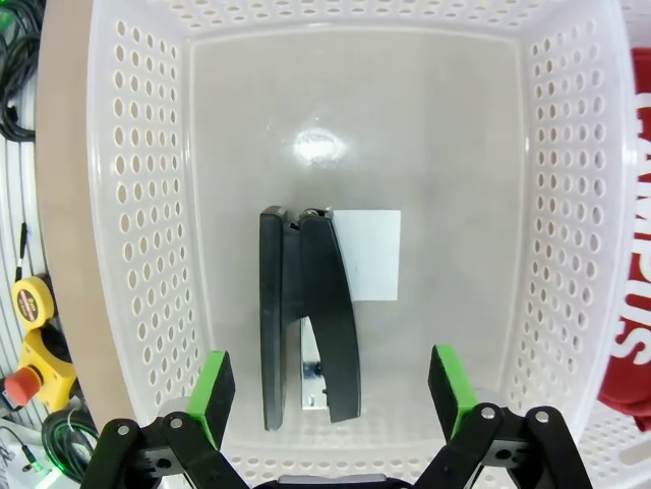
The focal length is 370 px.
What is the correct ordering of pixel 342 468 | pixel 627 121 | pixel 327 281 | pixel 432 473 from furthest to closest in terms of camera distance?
pixel 342 468 → pixel 327 281 → pixel 627 121 → pixel 432 473

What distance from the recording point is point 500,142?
17.8 cm

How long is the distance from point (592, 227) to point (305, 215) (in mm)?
132

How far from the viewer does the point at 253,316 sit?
208mm

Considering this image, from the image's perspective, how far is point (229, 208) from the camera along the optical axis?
195 millimetres

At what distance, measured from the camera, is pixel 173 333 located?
17.5 centimetres

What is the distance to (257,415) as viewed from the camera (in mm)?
222

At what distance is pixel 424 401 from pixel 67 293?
25.2 cm

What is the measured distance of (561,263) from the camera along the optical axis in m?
0.16

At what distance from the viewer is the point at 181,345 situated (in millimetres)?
183

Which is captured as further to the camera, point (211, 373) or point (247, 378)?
point (247, 378)

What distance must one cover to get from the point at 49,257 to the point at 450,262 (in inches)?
10.32

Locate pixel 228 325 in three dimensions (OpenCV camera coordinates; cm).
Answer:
(-5.7, 4.4, 21.0)

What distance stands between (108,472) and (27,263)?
42.4 centimetres

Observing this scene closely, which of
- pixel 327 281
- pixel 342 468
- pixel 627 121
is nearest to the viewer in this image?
pixel 627 121

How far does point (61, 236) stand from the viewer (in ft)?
0.67

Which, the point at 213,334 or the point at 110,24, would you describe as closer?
the point at 110,24

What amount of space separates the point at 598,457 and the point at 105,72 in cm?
35.7

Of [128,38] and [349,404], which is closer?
[128,38]

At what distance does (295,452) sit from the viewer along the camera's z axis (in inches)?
8.81

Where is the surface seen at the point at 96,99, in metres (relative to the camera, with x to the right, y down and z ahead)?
(-0.087, -0.057, 0.113)

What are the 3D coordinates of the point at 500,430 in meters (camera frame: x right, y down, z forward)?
(0.050, 0.051, 0.088)

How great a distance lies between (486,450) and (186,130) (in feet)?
0.64
